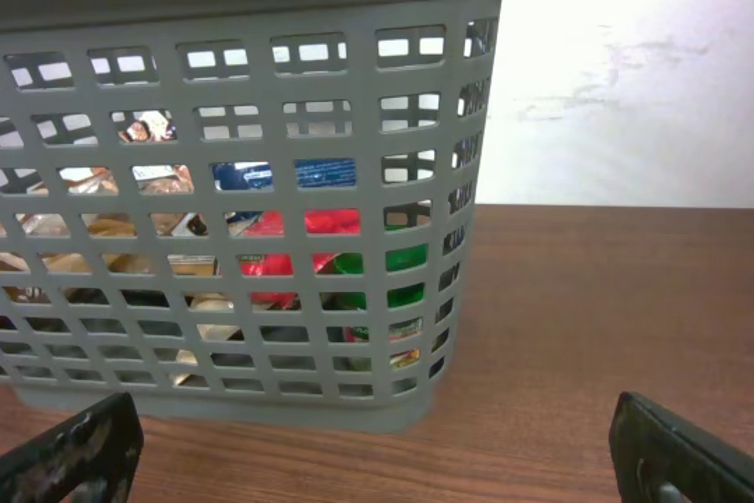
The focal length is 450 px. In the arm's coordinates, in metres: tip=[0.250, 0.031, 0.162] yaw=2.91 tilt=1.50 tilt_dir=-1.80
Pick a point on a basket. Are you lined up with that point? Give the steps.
Basket: at (295, 85)
Where the gripper would land, going straight down: below the picture
Offset right in the picture ≈ -0.029 m
Offset up in the picture ≈ 0.109 m
Picture right, in the arm's axes = (cos(yaw), sin(yaw)) = (cos(2.91), sin(2.91)) = (-0.973, 0.230)
Picture up, in the arm's axes = (-sin(yaw), cos(yaw)) = (-0.230, -0.973)
Move = offset right * picture right + offset up * picture up = -0.029 * (-0.973, 0.230) + 0.109 * (-0.230, -0.973) = (0.003, -0.113) m
New position = tip + move = (0.250, 0.031) + (0.003, -0.113) = (0.253, -0.082) m
Length of the move = sqrt(0.003^2 + (-0.113)^2) = 0.113 m
Lined up (within 0.02 m)? 0.113 >= 0.02, so no
